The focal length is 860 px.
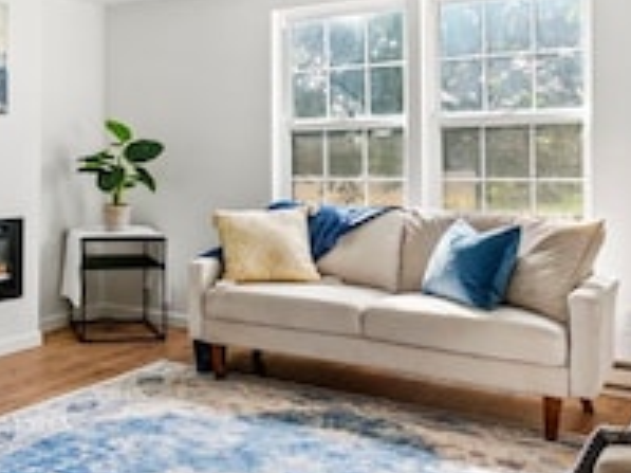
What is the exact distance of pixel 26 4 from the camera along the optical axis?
499 centimetres

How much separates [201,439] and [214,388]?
2.71 feet

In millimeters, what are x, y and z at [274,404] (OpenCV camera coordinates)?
(-233, 799, 4322)

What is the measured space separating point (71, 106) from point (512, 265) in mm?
3113

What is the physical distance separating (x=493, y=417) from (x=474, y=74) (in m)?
1.99

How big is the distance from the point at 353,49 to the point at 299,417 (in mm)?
2526

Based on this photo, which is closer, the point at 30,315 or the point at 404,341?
the point at 404,341

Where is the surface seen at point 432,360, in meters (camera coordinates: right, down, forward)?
(0.48, 0.55, 4.32)

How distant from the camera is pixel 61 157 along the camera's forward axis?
5829 mm

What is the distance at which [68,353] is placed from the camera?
5.06 meters

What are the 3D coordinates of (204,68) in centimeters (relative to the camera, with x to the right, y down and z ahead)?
(-77, -117, 593)

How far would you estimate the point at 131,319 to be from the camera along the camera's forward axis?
20.1ft

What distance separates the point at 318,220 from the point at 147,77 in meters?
1.85

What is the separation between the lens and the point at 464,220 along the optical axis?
4932mm

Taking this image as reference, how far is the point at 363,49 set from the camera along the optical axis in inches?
221

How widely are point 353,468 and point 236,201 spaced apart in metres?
2.71

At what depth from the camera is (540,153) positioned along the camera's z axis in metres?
5.26

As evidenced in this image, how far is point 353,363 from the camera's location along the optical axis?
4454mm

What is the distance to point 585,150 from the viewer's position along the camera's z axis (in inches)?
203
